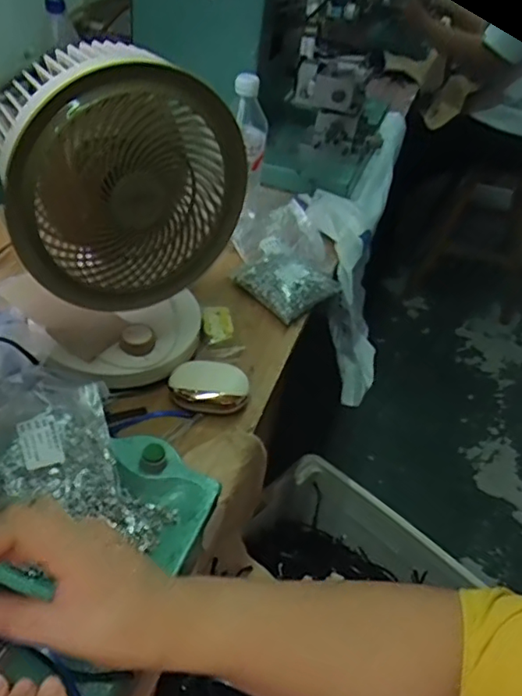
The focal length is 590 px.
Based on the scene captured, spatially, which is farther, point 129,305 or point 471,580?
point 471,580

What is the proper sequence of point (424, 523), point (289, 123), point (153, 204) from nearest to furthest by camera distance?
point (153, 204), point (289, 123), point (424, 523)

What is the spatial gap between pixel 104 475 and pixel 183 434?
0.149 metres

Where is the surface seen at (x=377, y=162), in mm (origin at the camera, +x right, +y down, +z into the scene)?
(231, -370, 1185)

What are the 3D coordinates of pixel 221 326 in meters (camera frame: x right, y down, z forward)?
(-0.049, -0.026, 0.723)

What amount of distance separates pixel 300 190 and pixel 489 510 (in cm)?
101.8

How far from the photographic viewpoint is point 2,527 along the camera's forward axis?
25.4 centimetres

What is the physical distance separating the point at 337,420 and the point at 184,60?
0.937 meters

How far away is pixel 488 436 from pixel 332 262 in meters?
1.150

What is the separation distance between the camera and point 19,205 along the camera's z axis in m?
0.466

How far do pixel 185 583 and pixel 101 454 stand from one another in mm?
211

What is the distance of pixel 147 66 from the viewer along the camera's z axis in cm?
47.8

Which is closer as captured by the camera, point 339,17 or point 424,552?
point 339,17

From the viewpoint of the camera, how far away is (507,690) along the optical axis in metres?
0.305

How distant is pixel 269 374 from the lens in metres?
0.695

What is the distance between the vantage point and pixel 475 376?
1941 millimetres

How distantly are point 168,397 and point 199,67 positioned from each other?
605 millimetres

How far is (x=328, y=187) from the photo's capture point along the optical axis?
1030 mm

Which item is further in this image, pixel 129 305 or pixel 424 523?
pixel 424 523

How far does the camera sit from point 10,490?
45.7cm

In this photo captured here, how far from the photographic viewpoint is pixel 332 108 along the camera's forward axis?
99.0cm

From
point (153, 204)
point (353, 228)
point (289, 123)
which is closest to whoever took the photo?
point (153, 204)

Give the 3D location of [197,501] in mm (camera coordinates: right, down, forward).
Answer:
(-53, 130, 493)
